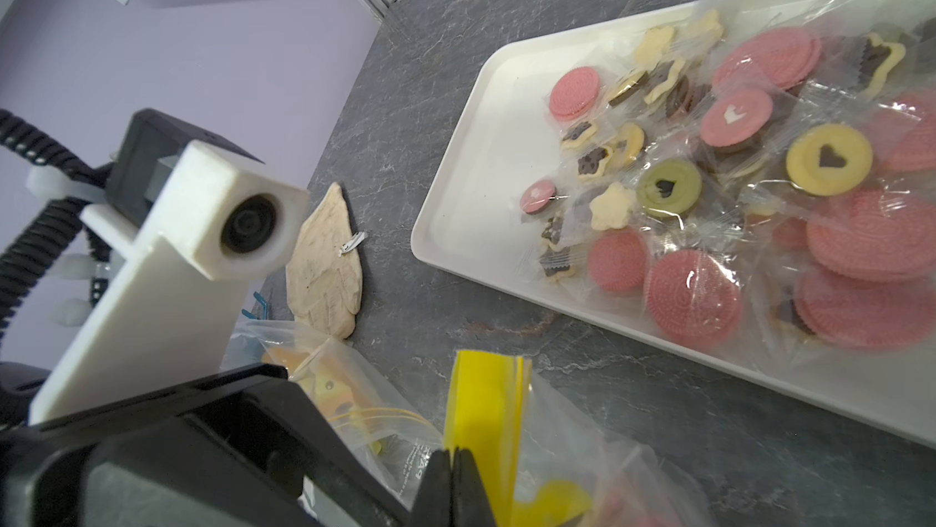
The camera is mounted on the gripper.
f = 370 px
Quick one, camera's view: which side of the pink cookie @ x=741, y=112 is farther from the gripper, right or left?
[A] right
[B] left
A
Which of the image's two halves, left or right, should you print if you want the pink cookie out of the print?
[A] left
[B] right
A
